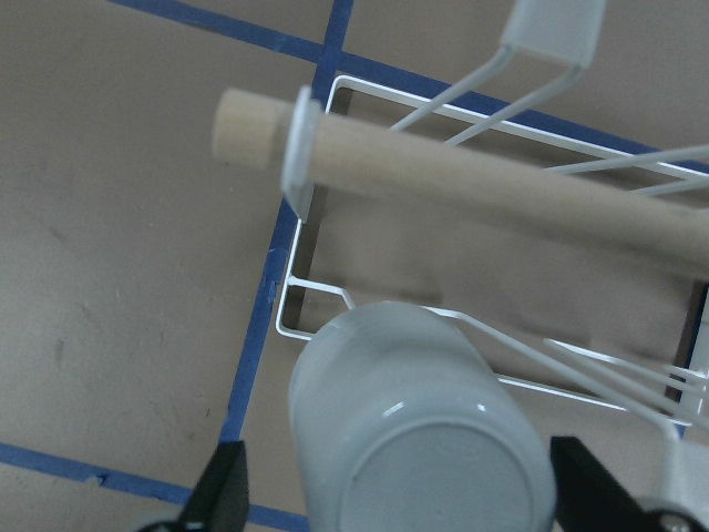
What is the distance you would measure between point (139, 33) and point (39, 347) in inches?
6.48

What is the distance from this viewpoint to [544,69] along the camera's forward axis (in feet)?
0.887

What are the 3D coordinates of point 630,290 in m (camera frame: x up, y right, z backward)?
(-0.013, 0.147, -0.277)

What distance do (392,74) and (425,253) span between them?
93mm

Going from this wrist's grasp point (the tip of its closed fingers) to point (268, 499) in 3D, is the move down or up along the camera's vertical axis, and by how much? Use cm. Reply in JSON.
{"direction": "down", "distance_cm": 6.4}

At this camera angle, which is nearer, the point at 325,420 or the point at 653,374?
the point at 325,420

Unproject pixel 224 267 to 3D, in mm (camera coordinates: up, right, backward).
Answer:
(-1, -67, -262)

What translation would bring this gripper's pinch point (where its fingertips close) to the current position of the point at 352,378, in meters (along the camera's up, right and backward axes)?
(0.029, -0.013, 0.029)

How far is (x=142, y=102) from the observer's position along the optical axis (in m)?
0.257

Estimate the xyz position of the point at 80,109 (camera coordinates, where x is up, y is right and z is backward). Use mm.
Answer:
(78, -137, -255)

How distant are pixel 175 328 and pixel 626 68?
0.895ft

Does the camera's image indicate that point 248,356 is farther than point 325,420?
Yes

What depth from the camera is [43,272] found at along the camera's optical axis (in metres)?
0.256

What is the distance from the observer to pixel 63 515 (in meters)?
0.261

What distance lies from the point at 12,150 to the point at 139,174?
0.062 metres

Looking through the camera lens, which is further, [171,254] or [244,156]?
[171,254]

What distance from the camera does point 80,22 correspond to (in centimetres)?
25.4

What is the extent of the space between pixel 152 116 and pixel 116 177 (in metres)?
0.035

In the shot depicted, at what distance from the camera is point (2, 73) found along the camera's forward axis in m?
0.252

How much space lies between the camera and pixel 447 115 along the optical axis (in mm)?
265

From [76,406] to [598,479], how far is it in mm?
244

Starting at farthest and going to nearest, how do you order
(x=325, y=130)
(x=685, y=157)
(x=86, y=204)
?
(x=685, y=157) > (x=86, y=204) > (x=325, y=130)

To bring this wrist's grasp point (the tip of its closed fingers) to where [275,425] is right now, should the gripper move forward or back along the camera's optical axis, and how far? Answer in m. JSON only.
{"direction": "forward", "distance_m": 0.107}

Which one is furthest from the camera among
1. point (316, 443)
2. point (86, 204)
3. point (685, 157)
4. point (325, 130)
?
point (685, 157)

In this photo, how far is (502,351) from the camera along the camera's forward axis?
0.896 ft

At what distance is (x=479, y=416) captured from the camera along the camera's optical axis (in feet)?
0.365

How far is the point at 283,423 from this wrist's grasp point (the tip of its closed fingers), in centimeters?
12.0
